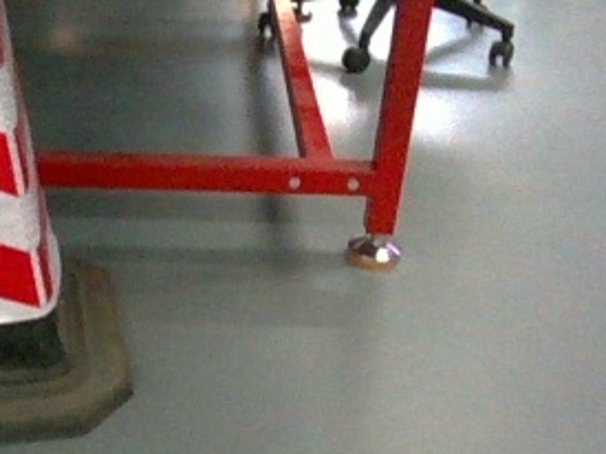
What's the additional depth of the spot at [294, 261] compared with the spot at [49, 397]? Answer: Approx. 0.39 metres
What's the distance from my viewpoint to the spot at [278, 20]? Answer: Approx. 1.97 metres
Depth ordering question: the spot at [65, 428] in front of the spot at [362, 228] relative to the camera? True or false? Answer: True
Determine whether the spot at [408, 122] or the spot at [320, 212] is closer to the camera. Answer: The spot at [408, 122]
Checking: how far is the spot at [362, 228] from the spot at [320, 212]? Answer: Approx. 0.08 metres
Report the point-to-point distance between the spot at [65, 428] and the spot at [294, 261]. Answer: Approx. 0.50 metres
